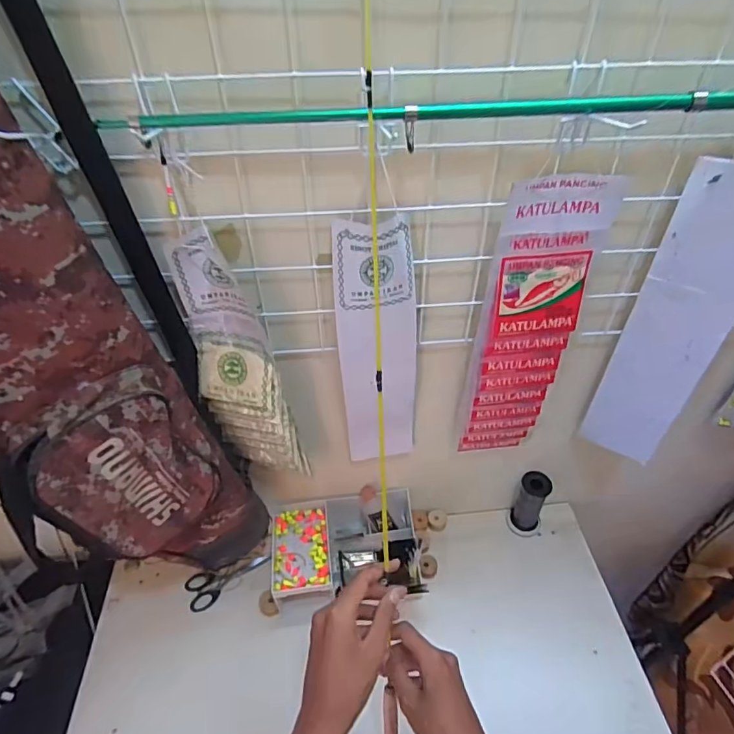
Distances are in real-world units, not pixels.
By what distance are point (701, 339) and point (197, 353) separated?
57.6 cm

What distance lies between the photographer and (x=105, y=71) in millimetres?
379

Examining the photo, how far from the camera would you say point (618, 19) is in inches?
15.03

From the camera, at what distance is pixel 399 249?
0.491m

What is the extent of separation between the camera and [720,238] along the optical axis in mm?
479

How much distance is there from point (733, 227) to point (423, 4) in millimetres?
360

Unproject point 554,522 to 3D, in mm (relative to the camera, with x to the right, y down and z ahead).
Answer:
(334, 276, 863)

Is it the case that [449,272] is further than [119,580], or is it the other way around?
[119,580]

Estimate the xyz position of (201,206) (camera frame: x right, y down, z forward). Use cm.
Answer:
(-15.5, -15.0, 45.7)

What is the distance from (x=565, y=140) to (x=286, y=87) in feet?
0.816

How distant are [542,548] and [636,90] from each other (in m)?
0.696

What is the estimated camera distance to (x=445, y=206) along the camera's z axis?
48.2 cm

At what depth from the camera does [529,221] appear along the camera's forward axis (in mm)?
482

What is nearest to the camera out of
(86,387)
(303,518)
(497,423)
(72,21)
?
(72,21)

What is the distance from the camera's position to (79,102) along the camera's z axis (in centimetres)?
37.7

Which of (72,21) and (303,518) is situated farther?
(303,518)

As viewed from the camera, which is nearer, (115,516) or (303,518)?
(115,516)

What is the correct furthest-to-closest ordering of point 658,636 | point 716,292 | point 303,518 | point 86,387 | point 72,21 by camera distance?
point 658,636 → point 303,518 → point 716,292 → point 86,387 → point 72,21

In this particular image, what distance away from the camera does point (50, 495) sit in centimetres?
46.1

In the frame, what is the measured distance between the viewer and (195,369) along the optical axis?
56.8cm

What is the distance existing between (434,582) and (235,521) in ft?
1.145

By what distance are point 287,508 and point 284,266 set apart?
0.464 meters

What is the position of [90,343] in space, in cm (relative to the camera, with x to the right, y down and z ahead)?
(-24.7, -2.1, 44.1)
